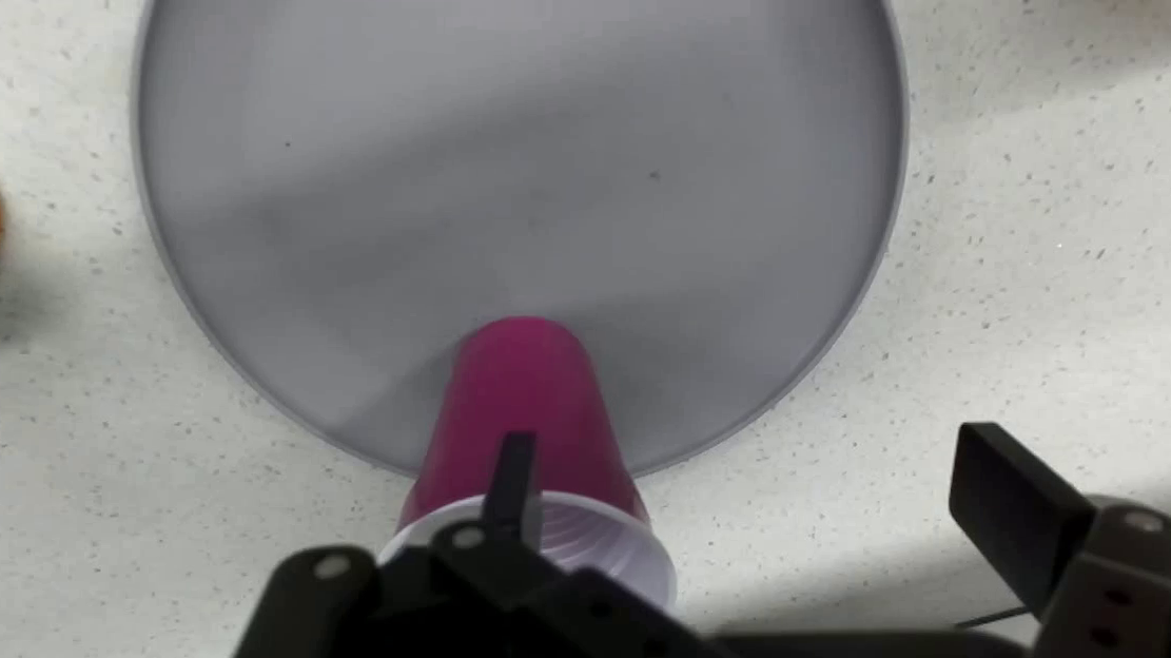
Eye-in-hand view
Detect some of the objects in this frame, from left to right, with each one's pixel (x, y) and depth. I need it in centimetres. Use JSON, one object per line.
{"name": "gray round plate", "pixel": [339, 193], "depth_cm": 27.6}
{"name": "magenta plastic cup", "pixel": [531, 374], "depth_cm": 27.0}

